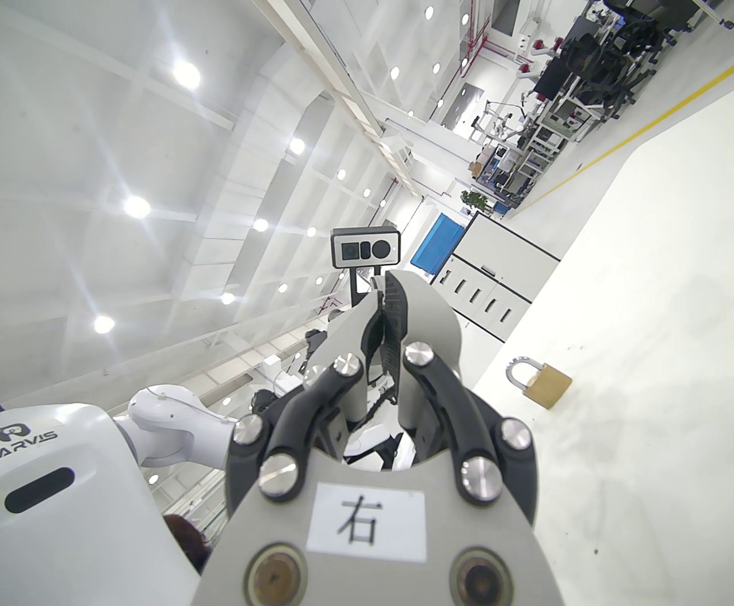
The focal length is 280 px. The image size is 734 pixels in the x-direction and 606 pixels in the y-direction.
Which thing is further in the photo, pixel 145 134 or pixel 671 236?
pixel 145 134

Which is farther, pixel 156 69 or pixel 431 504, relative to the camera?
pixel 156 69

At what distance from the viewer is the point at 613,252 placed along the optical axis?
0.355 m

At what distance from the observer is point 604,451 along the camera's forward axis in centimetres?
21.6

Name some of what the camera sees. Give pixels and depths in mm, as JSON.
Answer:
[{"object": "table", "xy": [632, 286], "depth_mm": 284}, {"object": "lock", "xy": [539, 381], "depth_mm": 309}]

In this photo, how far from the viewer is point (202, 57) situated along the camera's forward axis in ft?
8.683

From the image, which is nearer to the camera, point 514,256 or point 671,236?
point 671,236

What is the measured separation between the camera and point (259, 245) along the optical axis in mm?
4920

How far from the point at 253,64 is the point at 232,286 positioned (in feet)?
11.447

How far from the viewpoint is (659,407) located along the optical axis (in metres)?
0.188

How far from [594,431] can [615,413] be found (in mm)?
26

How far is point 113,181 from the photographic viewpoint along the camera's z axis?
263.4 centimetres

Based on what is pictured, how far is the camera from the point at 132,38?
6.826 feet

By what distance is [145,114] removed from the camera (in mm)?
2581

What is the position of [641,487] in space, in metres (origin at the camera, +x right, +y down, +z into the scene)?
(0.185, 0.125, 0.170)

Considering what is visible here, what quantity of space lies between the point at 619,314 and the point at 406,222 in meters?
7.253

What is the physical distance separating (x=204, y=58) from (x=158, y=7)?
24.63 inches

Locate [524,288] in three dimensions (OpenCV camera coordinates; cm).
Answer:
(112.4, -10.5, 189.9)
